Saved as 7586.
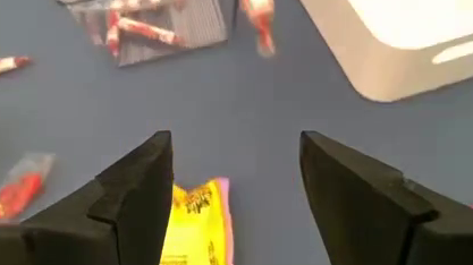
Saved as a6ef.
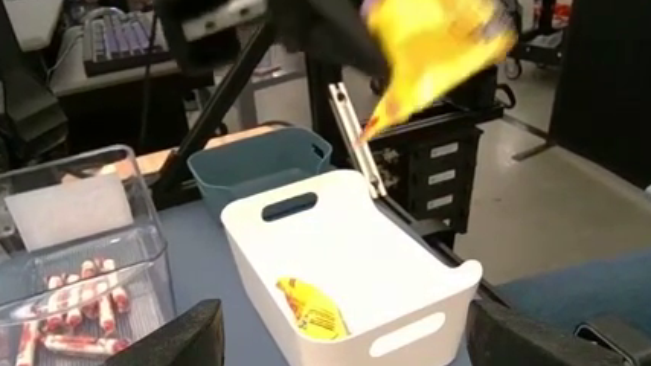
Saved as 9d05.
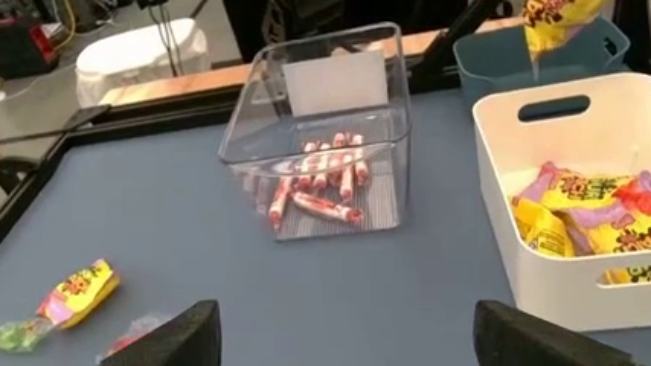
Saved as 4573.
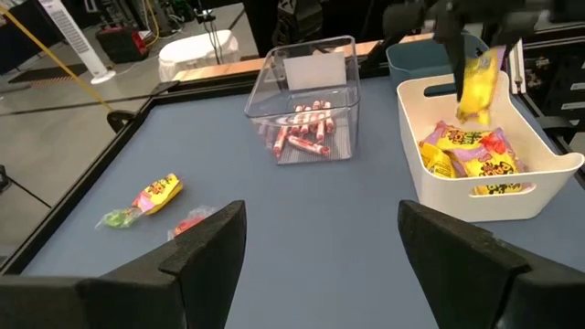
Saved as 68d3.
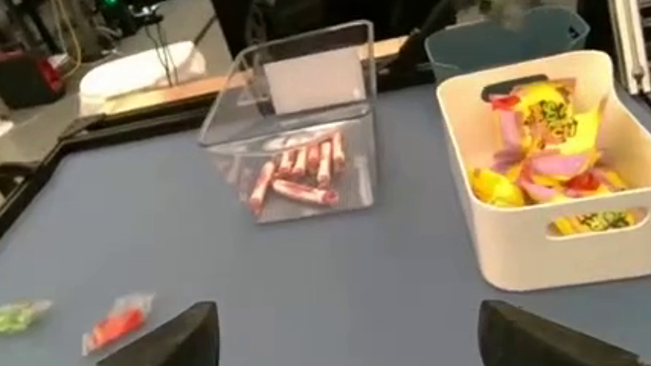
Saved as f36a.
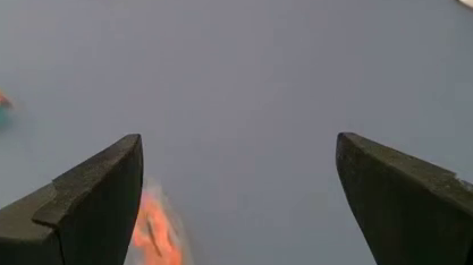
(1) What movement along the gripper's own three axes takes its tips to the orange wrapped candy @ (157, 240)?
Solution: left: 35 millimeters, down: 86 millimeters, forward: 59 millimeters
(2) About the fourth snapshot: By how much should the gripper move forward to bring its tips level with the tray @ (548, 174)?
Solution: 149 millimeters
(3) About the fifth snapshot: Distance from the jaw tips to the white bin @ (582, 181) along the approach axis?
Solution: 261 millimeters
